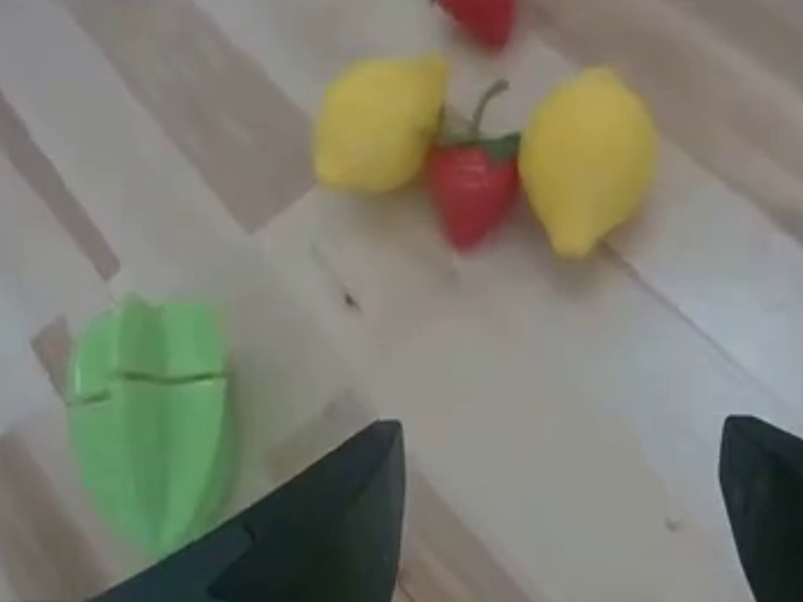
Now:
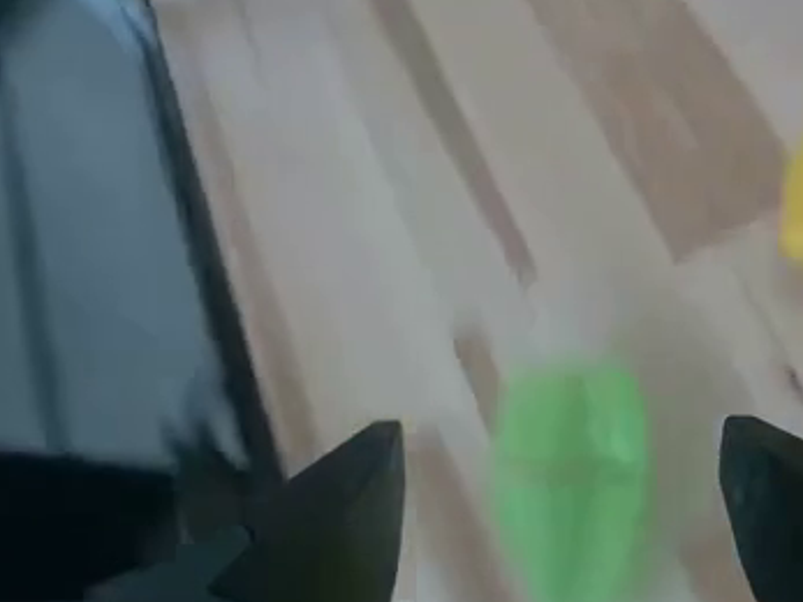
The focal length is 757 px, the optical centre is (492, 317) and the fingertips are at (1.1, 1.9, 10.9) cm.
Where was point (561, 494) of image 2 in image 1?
[138, 404]
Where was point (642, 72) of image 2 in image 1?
[203, 96]
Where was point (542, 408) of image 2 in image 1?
[108, 325]
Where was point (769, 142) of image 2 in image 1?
[303, 122]
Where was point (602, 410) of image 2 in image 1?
[180, 335]
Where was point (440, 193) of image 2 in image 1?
[12, 214]
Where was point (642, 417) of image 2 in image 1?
[222, 344]
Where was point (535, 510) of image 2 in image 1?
[112, 428]
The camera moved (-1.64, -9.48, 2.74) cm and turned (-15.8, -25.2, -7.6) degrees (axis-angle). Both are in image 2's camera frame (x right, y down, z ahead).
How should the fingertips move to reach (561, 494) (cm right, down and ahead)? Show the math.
Same point in image 1: (138, 404)
Lens distortion: small
Without the rotation = (138, 404) rotated by (15.8, 25.2, 7.6) degrees = (499, 170)
Disparity in y = 170 - 494 = -324 px
Pixels from centre = 170 - 317 = -147 px
Depth = (focal length * move down - pixels from centre * move ahead) / disparity = (757 * (-9.48) - (-147) * 2.74) / (-324) = (-7176.36 - (-402.78)) / (-324) = -6773.58 / (-324) = 20.9 cm
Right of the camera = (x - centre x) * depth / focal length = (561 - 492) * 20.9 / 757 = 1.9 cm
Down from the camera = (y - centre y) * depth / focal length = (494 - 317) * 20.9 / 757 = 4.9 cm
Offset = (right, down, depth) - fingertips = (1.9, 4.9, 20.9) - (1.1, 1.9, 10.9) = (0.8, 3.0, 10.0) cm
Would closing now pinch that exact spot? no
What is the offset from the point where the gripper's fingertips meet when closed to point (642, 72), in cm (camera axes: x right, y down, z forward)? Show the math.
Same point in image 1: (203, 96)
Lens distortion: small
Without the rotation = (203, 96) rotated by (15.8, 25.2, 7.6) degrees = (584, -155)
Disparity in y = -155 - 72 = -227 px
Pixels from centre = -155 - 317 = -472 px
Depth = (focal length * move down - pixels from centre * move ahead) / disparity = (757 * (-9.48) - (-472) * 2.74) / (-227) = (-7176.36 - (-1293.28)) / (-227) = -5883.08 / (-227) = 25.9 cm
Right of the camera = (x - centre x) * depth / focal length = (642 - 492) * 25.9 / 757 = 5.1 cm
Down from the camera = (y - centre y) * depth / focal length = (72 - 317) * 25.9 / 757 = -8.4 cm
Offset = (right, down, depth) - fingertips = (5.1, -8.4, 25.9) - (1.1, 1.9, 10.9) = (4.0, -10.3, 15.0) cm
Would closing now pinch that exact spot? no
